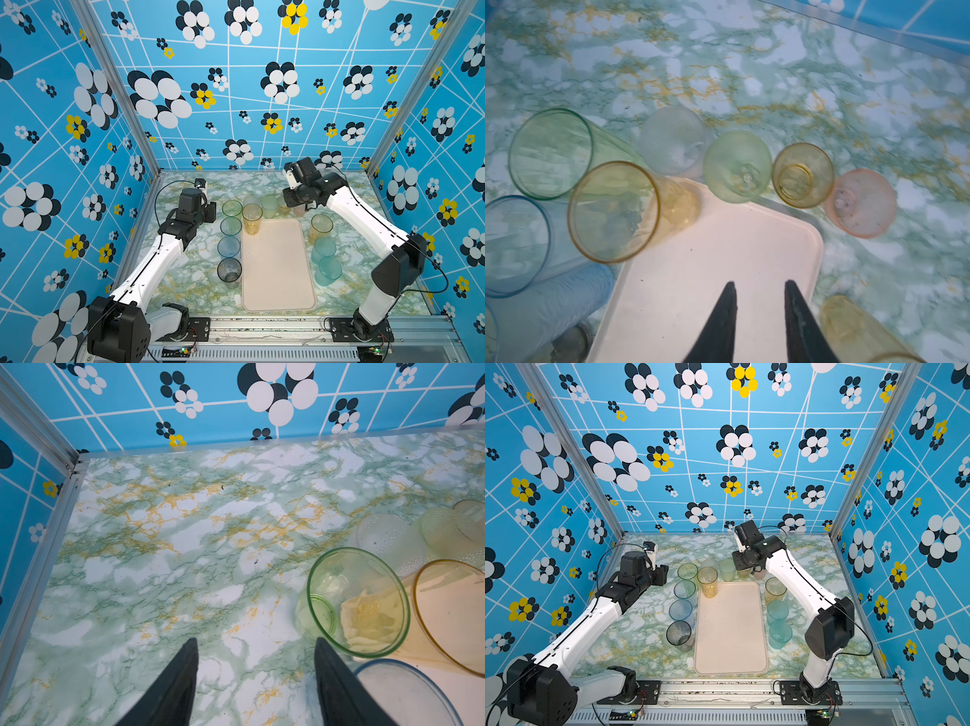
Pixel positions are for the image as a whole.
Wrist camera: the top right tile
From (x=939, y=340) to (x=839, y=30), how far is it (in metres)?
0.47

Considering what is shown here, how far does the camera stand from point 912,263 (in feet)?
0.87

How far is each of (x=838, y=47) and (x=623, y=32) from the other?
14.99 inches

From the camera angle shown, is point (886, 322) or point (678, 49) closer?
point (886, 322)

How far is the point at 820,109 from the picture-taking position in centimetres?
31.4

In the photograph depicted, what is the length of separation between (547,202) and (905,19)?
1.802ft

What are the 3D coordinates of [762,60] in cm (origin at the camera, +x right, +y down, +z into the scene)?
(6.2, -19.4, 33.9)

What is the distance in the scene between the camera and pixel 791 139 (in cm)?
31.7

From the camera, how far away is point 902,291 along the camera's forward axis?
0.26 m

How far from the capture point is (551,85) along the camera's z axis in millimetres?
396

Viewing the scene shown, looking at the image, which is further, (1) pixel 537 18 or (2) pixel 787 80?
(1) pixel 537 18

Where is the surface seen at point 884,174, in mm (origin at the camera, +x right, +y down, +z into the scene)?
(245, -11, 285)

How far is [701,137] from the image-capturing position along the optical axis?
0.24 m

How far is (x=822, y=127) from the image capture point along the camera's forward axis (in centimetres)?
31.0

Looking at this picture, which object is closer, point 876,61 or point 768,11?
point 876,61

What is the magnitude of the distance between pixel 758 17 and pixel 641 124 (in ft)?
0.88

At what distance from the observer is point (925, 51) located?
0.30 m
